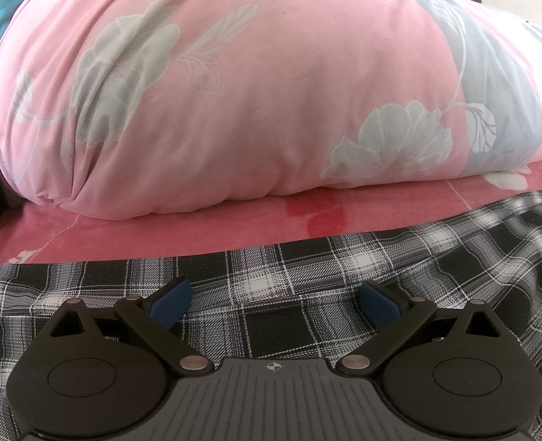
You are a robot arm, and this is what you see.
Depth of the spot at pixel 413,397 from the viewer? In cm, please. I'd estimate 4.7 cm.
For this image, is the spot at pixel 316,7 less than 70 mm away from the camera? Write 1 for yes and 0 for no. 0
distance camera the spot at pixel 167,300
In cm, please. Maybe 10.9 cm.
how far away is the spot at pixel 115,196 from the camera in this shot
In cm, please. Looks like 19.6 cm.
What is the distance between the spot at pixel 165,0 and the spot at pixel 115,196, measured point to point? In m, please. About 0.153 m apart.
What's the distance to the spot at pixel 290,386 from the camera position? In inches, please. The depth is 2.2 in.
